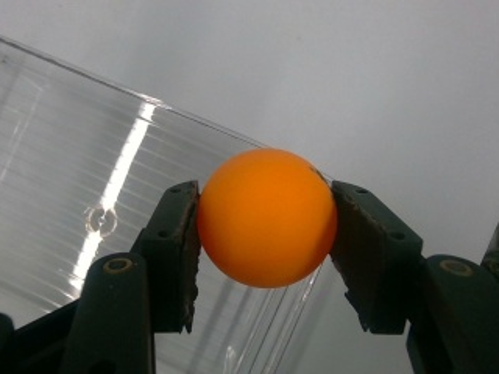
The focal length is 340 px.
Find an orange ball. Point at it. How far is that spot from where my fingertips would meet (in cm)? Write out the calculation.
Where the fingertips would meet: pixel (264, 209), depth ≈ 11.4 cm
Orange ball: pixel (265, 215), depth ≈ 7.7 cm
Forward = object depth − fingertip depth = 7.7 − 11.4 = -3.7 cm
Right of the fingertips ≈ -0.3 cm
Down from the fingertips ≈ -0.1 cm
Straight-line distance = √(forward² + right² + down²) = √((-3.7)² + (-0.3)² + (-0.1)²) = 3.7 cm
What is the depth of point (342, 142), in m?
0.23
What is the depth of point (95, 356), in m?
0.04
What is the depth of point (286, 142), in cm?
23.7
